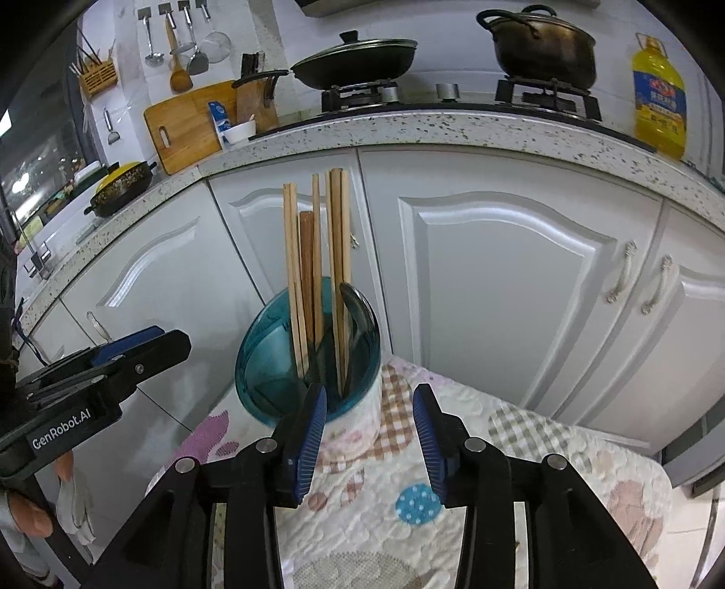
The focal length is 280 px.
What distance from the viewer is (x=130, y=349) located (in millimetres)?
105

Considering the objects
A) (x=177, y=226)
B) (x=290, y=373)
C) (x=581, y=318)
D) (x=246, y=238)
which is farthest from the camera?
(x=246, y=238)

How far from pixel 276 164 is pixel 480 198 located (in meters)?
0.358

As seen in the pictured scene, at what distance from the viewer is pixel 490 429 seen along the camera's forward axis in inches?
9.79

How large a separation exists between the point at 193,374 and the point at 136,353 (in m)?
0.698

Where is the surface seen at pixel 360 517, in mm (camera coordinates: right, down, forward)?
(-5, 180, 212)

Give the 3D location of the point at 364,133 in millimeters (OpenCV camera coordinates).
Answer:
(-1, -247, 307)

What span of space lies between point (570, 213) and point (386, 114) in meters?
0.263

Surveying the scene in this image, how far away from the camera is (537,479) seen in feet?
0.211

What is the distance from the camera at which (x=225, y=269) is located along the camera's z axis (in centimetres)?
70.3

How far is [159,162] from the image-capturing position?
683mm

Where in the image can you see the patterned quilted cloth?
[521, 453]

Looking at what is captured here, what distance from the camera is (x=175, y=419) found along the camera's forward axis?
2.090ft

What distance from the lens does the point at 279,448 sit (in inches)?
2.98

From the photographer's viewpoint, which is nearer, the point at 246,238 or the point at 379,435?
the point at 379,435

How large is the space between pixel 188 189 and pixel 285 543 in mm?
713

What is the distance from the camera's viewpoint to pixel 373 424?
229 millimetres

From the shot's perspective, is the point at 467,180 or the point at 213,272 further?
the point at 213,272
